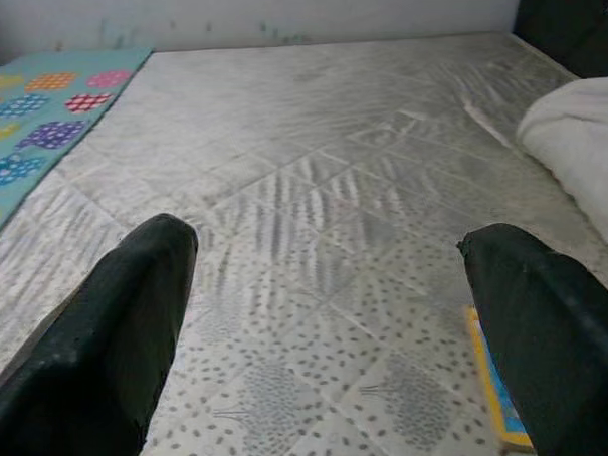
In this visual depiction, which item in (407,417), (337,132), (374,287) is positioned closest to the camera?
(407,417)

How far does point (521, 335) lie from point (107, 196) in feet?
2.659

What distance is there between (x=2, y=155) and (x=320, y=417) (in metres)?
0.913

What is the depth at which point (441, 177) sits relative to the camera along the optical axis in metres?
0.768

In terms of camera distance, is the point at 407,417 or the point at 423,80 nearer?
the point at 407,417

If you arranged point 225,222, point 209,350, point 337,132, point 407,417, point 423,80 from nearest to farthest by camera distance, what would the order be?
point 407,417 → point 209,350 → point 225,222 → point 337,132 → point 423,80

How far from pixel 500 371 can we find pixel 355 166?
732mm

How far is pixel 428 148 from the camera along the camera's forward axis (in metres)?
0.850

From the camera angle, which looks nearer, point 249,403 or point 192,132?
point 249,403

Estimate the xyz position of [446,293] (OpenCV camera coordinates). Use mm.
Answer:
(193, 89, 553)

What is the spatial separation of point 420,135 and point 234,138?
0.414 meters

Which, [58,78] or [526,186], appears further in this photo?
[58,78]

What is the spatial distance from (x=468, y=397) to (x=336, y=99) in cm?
79.7

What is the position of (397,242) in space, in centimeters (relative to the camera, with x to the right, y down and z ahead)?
(14.5, 2.3, 63.4)

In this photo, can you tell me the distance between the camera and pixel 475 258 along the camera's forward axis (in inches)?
3.92

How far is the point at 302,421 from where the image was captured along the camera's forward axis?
0.433 m

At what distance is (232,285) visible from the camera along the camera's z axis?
58.1 cm

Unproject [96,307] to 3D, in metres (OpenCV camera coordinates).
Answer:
(-0.032, 0.012, 0.063)

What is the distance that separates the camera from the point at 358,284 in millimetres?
571

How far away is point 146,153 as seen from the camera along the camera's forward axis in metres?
0.886

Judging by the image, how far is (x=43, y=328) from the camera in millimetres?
60

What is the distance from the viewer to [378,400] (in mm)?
447

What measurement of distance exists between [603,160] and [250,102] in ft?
2.534
